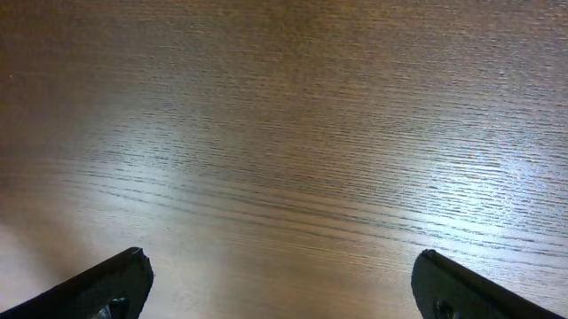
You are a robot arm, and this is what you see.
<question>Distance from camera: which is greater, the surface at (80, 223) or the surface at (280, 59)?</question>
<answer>the surface at (80, 223)</answer>
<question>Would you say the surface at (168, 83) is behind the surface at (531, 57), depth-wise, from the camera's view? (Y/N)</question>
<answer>Y</answer>
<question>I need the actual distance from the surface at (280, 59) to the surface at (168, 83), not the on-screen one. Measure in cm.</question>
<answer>7.1 cm</answer>
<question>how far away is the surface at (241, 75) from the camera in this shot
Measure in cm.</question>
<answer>15.9 cm</answer>
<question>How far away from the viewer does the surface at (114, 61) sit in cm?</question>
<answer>17.1 cm</answer>
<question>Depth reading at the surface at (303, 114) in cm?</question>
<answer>16.3 cm</answer>
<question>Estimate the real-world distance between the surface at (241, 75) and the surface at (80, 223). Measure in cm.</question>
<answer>22.4 cm</answer>
